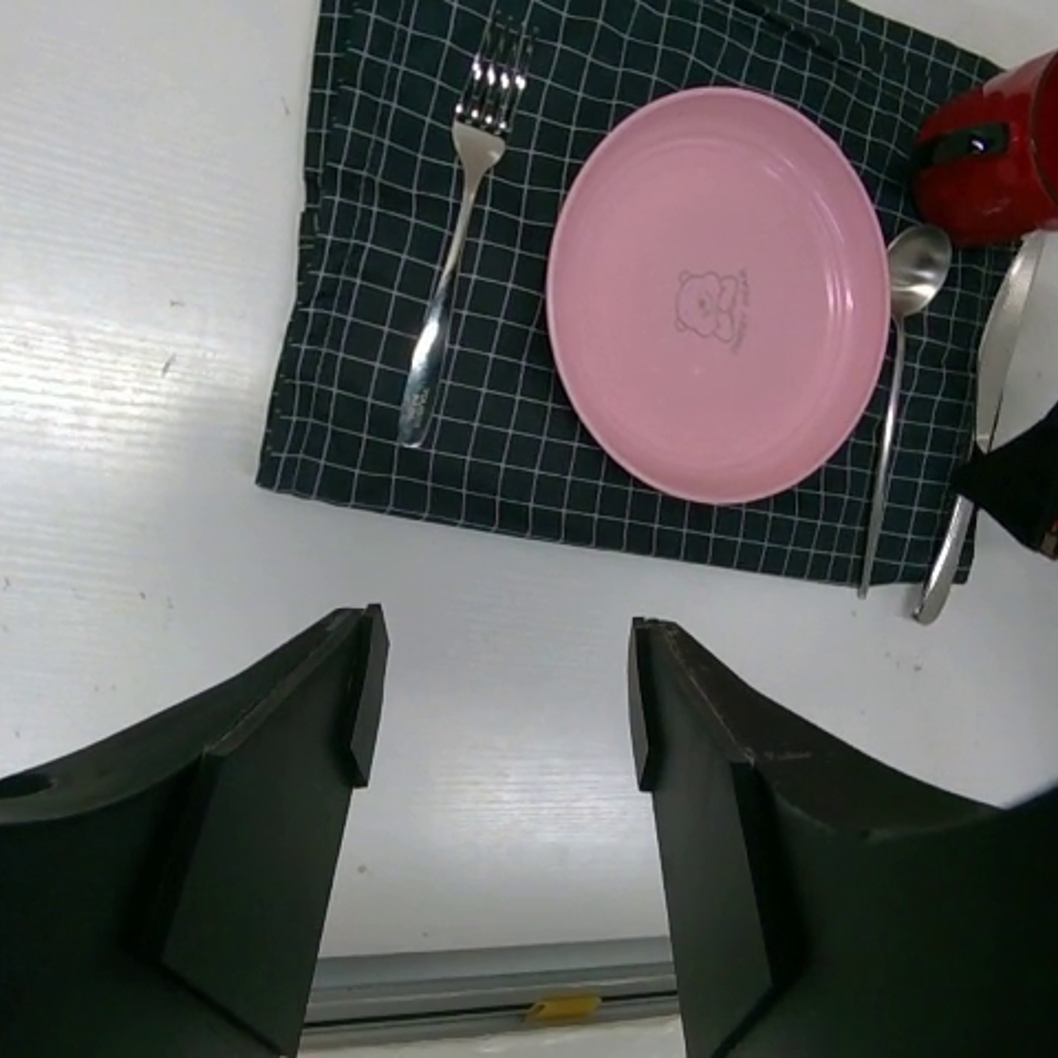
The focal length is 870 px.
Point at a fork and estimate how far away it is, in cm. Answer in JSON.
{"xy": [483, 115], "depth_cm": 39.1}
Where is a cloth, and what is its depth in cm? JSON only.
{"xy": [508, 463], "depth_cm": 41.0}
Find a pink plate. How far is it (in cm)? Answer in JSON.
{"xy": [719, 276], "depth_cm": 44.1}
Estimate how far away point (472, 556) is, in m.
0.420
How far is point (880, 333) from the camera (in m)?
0.462
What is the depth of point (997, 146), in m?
0.425
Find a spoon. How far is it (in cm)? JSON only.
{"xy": [920, 254], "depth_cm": 47.2}
